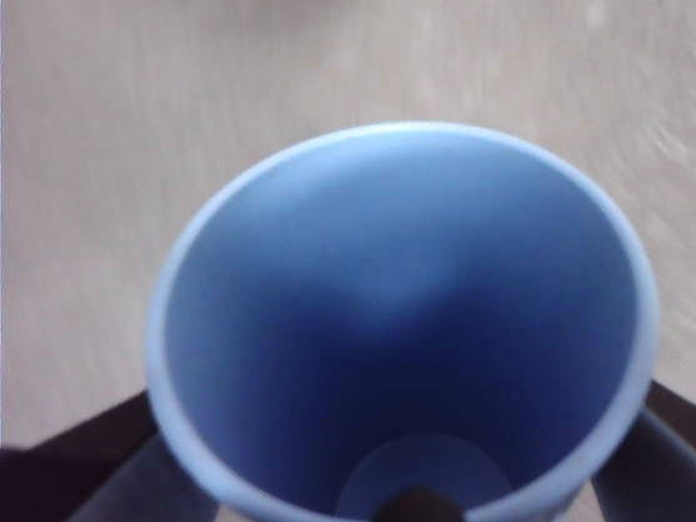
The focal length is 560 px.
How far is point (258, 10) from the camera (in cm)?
22.9
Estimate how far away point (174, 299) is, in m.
0.08
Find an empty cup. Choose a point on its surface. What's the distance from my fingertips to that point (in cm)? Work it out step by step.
Where the fingertips would meet: at (409, 345), depth ≈ 13.4 cm
Empty cup: at (400, 327), depth ≈ 13.1 cm
Forward = object depth - fingertip depth = 13.1 - 13.4 = -0.3 cm
Right of the fingertips ≈ -0.2 cm
Down from the fingertips ≈ -0.5 cm
Distance = √(forward² + right² + down²) = √((-0.3)² + (-0.2)² + (-0.5)²) = 0.6 cm
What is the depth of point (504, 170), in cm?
10.0
